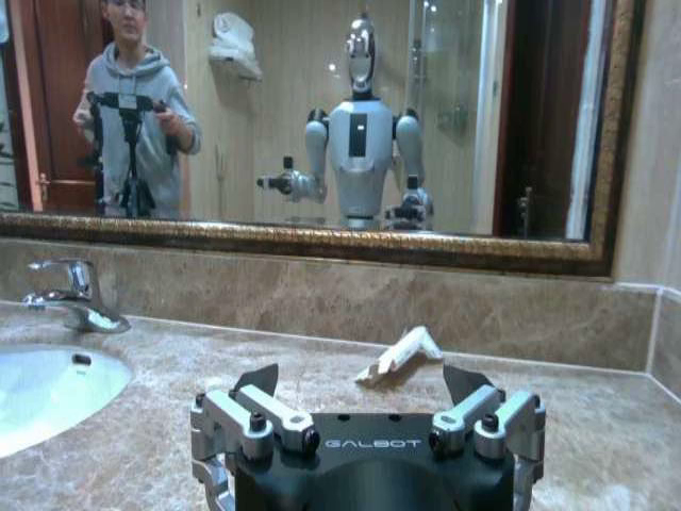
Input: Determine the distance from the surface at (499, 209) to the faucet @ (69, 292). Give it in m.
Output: It comes to 1.520m.
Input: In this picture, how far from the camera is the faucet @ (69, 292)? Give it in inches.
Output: It's about 27.4in away.
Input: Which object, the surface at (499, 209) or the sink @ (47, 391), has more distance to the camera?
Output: It would be the surface at (499, 209).
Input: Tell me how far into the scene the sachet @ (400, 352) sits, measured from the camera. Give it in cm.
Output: Looks like 58.3cm.
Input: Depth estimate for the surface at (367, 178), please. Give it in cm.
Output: That's 141.5cm.
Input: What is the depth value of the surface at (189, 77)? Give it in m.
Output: It's 2.011m away.
